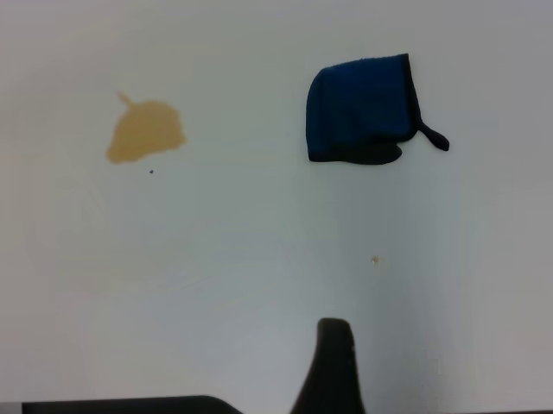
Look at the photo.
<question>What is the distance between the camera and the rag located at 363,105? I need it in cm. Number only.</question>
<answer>58.4</answer>
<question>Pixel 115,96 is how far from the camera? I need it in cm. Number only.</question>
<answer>63.2</answer>
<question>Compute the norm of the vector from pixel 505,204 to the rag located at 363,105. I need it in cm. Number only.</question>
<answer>18.1</answer>
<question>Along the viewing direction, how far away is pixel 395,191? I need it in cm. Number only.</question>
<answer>55.6</answer>
